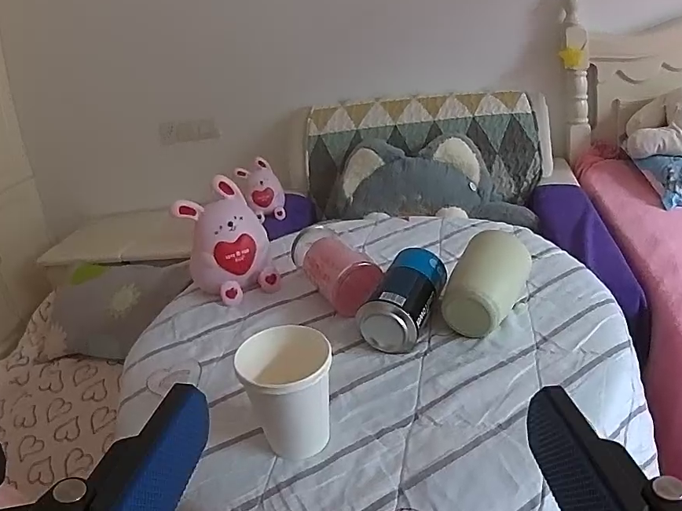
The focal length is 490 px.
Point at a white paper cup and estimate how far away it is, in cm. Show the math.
Position in the image: (289, 396)
Edges: (247, 393), (329, 393)
Size in pixels = 329 - 247 = 82 px
Real size ≈ 6.0 cm
Depth = focal length × real size / size in pixels = 490 × 6.0 / 82 = 35.9 cm
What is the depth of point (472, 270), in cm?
48.0
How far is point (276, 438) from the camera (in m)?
0.361
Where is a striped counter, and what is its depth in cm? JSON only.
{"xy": [454, 435], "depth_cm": 36.7}
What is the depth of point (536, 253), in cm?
61.9
